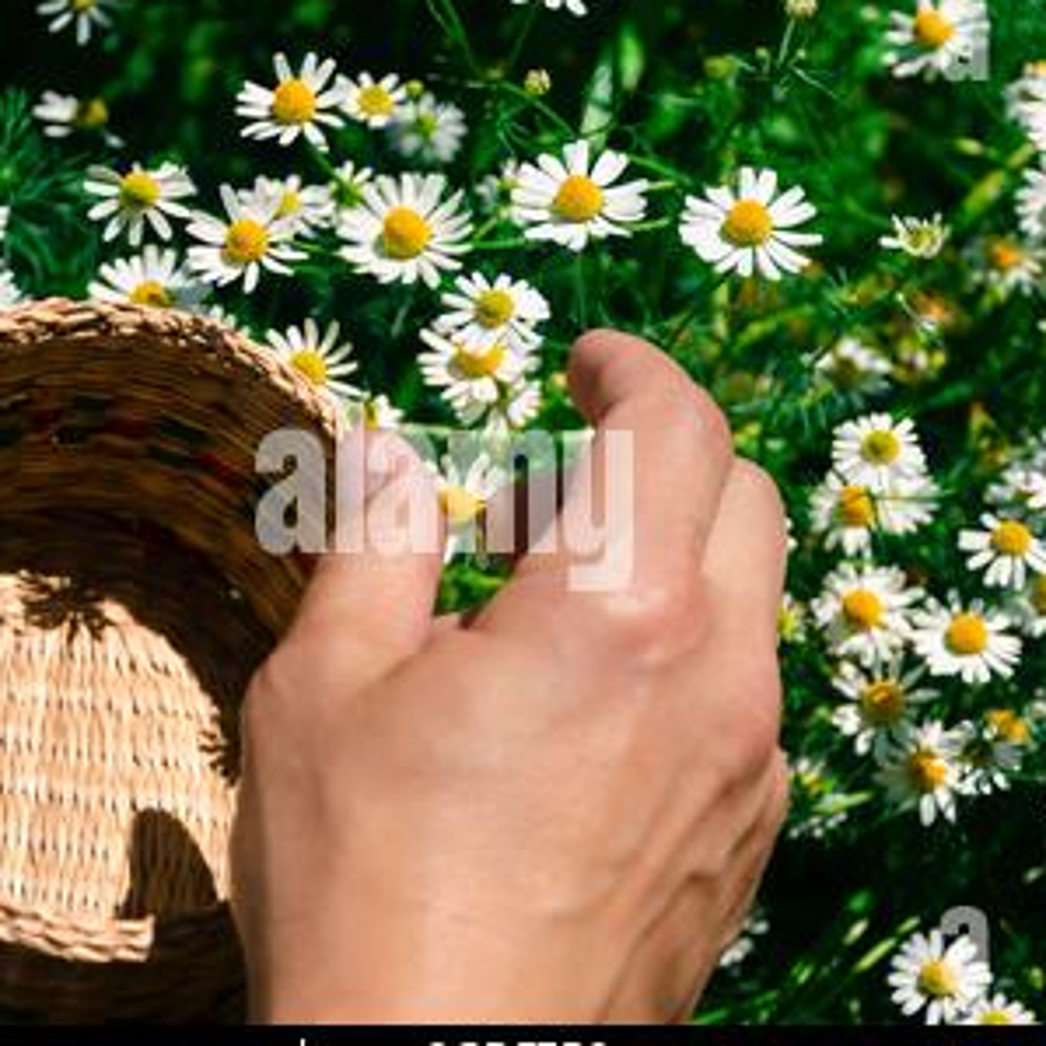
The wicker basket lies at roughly 80.4 cm from the camera.
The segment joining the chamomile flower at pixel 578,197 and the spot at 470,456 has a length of 6.5 cm.
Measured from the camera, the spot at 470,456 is 83.1 cm away.
